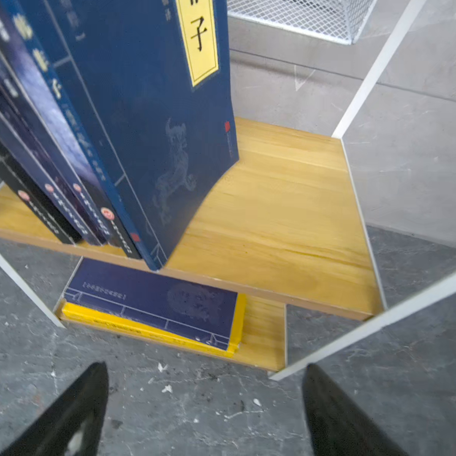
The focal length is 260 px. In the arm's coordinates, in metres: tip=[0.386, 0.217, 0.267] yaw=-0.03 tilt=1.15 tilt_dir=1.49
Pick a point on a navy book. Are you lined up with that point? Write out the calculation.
Navy book: pixel (189, 309)
Where the gripper would land if lowered vertically: (177, 426)
Offset right in the image ≈ 0.005 m
Offset up in the image ≈ 0.092 m
Image right, in the arm's axes = (cos(yaw), sin(yaw)) = (cos(-0.03), sin(-0.03)) = (1.000, -0.030)
Image up, in the arm's axes = (-sin(yaw), cos(yaw)) = (0.030, 1.000)
Move = offset right × image right + offset up × image up = 0.005 × (1.000, -0.030) + 0.092 × (0.030, 1.000) = (0.008, 0.092) m
New position = tip + move = (0.386, 0.217) + (0.008, 0.092) = (0.394, 0.309) m
Distance to move = √(0.008² + 0.092²) = 0.092 m
Lined up (within 0.02 m)? 0.092 ≥ 0.02, so no
